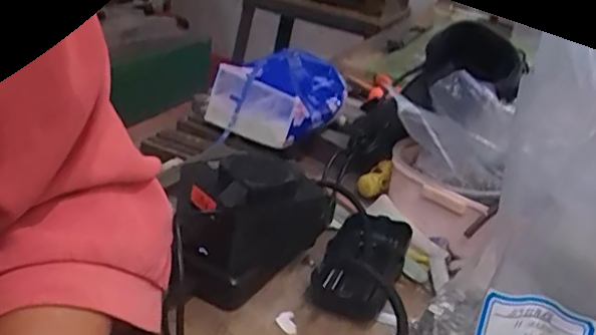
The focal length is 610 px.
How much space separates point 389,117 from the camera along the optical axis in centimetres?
53.1

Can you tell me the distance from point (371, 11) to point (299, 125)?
3.021 feet

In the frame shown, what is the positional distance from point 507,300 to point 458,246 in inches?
5.27

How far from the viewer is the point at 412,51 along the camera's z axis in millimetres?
1001

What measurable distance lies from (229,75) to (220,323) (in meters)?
0.245

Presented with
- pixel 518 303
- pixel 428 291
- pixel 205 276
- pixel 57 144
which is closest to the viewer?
pixel 57 144

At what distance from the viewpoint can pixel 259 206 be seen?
38.4cm

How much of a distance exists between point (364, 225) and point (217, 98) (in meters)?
0.191

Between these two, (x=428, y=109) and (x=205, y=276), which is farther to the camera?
(x=428, y=109)

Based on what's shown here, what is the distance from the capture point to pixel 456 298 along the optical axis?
1.278ft

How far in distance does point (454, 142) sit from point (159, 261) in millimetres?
248

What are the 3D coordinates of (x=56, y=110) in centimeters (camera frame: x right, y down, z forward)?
(-10.0, -2.4, 25.6)

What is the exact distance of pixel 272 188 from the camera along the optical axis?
0.379m

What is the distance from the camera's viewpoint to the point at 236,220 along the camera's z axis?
0.380 meters

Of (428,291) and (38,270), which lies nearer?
(38,270)

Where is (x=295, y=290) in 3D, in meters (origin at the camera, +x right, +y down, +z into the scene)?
(-0.002, 0.085, 0.424)

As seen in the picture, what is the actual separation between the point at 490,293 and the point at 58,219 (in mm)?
220

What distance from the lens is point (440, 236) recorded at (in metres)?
0.465

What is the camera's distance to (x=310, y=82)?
1.998 ft

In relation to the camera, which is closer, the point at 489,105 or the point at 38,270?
the point at 38,270

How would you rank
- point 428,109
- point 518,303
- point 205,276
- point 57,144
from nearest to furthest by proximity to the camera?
point 57,144
point 518,303
point 205,276
point 428,109

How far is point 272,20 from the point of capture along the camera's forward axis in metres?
1.799

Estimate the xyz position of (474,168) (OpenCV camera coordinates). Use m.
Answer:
(0.136, 0.000, 0.475)
